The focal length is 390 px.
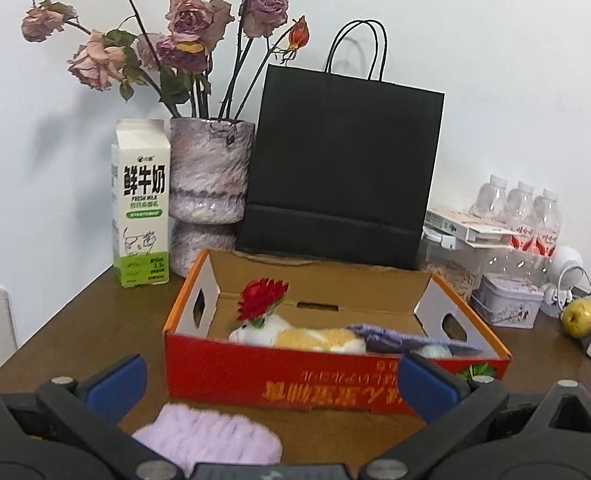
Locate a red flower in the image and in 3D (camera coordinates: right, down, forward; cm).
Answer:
[262,298], at (-3.2, 5.7, 37.9)

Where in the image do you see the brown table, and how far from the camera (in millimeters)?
(75, 336), 384 millimeters

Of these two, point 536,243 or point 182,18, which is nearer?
point 182,18

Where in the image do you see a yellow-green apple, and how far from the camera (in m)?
[580,318], 0.517 m

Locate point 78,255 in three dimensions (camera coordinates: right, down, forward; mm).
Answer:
(-426, 27, 691)

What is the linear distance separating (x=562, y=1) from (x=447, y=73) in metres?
0.332

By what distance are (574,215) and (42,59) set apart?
1.085 meters

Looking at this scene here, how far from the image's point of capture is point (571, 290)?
0.647 m

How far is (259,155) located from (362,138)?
144 millimetres

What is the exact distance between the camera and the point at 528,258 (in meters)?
0.620

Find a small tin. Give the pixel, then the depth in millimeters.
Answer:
(509,300), 550 millimeters

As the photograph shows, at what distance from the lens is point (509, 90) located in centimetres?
59.0

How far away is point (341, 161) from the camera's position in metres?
0.530

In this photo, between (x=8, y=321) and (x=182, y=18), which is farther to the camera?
(x=8, y=321)

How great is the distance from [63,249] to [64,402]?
2.418ft

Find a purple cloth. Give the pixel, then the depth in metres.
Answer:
(405, 340), 0.361 metres

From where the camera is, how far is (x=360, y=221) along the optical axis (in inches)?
21.58

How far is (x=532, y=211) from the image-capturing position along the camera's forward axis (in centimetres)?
63.0

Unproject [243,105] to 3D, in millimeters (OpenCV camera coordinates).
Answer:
(-81, -217, 605)

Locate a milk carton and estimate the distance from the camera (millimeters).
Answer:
(141,204), 497 millimeters

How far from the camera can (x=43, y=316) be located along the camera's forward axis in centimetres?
73.4

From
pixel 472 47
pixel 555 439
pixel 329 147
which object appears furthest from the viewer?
pixel 472 47

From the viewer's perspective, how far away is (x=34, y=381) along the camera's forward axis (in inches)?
11.65
